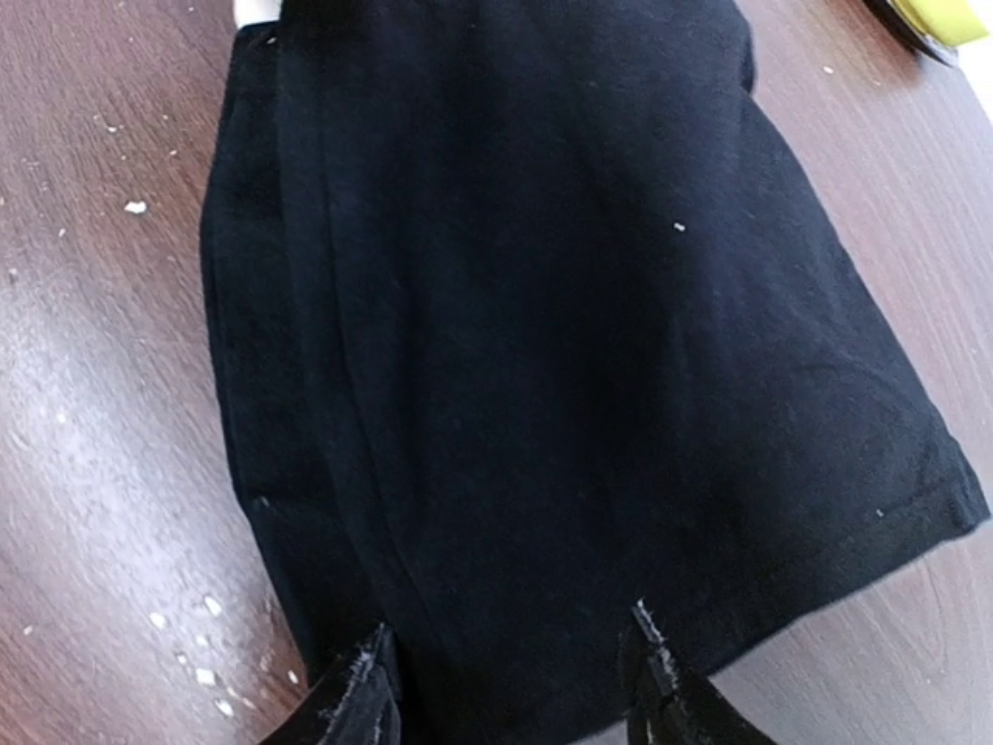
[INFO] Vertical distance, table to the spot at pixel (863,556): 2 centimeters
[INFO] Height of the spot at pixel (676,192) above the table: 2 centimeters
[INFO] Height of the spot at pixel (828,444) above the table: 2 centimeters
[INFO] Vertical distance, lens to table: 11 centimeters
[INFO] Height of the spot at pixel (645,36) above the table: 2 centimeters
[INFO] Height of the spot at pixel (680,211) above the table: 2 centimeters
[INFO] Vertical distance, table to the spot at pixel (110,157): 0 centimeters
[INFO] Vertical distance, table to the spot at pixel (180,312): 0 centimeters
